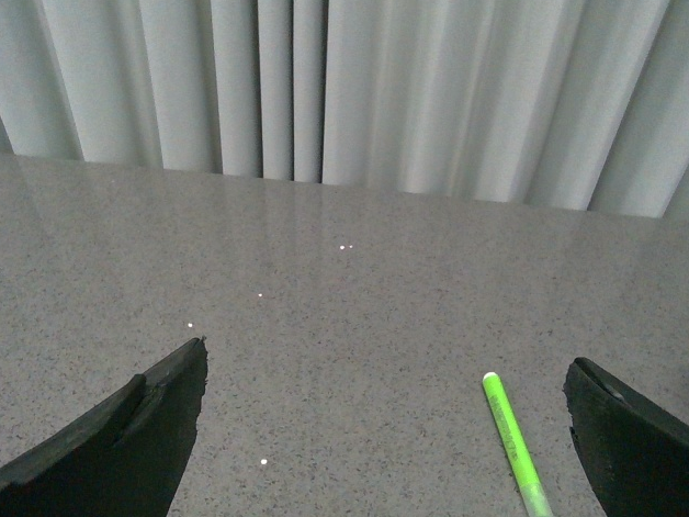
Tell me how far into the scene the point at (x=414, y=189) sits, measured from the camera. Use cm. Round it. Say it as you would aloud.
sixty-nine centimetres

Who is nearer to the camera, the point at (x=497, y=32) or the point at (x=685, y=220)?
the point at (x=497, y=32)

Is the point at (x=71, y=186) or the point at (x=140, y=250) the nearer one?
the point at (x=140, y=250)

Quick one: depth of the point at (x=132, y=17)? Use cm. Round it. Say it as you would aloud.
sixty-one centimetres

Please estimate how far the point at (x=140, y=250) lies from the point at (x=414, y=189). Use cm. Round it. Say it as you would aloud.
forty centimetres

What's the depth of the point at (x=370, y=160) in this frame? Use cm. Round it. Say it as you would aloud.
sixty-nine centimetres

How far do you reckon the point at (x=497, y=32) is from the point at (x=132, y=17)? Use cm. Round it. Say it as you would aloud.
fifty-one centimetres

